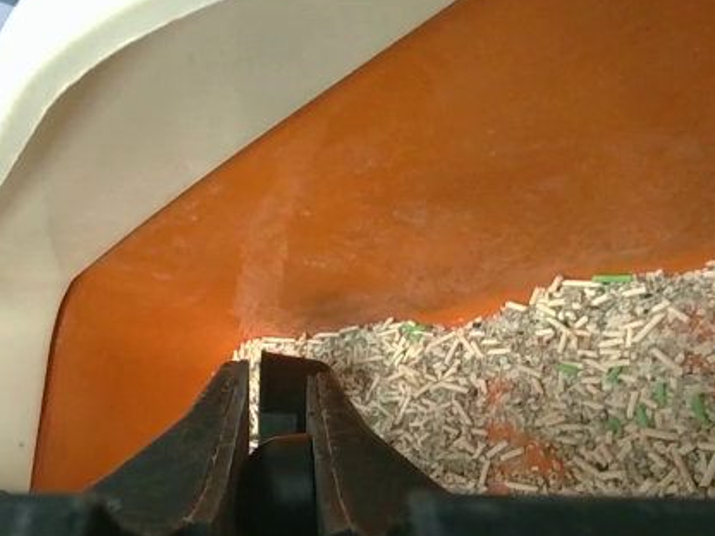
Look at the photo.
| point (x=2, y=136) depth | 11.0 centimetres |
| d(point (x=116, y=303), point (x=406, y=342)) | 12.9 centimetres |
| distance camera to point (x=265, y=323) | 28.8 centimetres |
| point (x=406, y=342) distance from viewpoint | 24.2 centimetres |
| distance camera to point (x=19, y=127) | 10.8 centimetres |
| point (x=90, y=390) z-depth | 28.5 centimetres |
